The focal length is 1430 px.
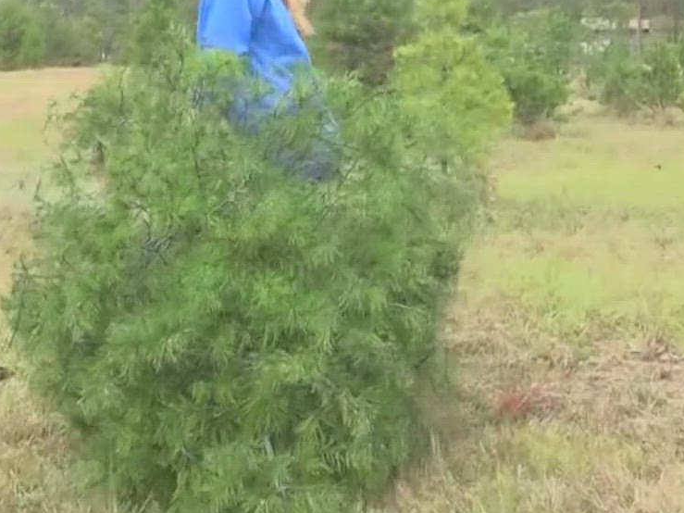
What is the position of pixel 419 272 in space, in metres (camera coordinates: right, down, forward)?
(0.17, 0.04, 3.18)

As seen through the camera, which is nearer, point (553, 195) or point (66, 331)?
point (66, 331)

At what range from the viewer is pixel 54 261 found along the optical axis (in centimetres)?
323

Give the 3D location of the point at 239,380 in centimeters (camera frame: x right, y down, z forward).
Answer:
(-21, 25, 294)

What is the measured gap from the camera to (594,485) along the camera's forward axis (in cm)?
331

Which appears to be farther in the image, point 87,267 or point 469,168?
point 469,168

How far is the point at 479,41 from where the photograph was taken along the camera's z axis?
13.4 m

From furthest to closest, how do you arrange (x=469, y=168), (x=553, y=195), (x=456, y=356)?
(x=553, y=195), (x=456, y=356), (x=469, y=168)

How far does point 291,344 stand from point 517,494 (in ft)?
2.26

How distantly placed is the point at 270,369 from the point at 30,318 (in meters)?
0.68

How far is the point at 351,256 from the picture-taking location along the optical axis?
10.1ft

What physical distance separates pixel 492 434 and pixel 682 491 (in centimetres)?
62

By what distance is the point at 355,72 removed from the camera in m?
3.48

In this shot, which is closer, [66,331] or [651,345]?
[66,331]

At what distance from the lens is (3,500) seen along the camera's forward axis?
330 centimetres

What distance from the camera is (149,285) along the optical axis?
9.87 ft

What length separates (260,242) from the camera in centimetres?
295

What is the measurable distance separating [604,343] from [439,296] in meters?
1.51

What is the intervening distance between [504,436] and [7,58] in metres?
36.8

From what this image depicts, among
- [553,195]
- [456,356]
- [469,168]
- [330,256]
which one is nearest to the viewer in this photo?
[330,256]

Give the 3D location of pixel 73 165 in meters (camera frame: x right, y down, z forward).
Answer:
(-0.61, -0.21, 3.27)

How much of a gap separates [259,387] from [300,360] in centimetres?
10

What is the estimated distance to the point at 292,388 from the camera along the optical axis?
2953 millimetres
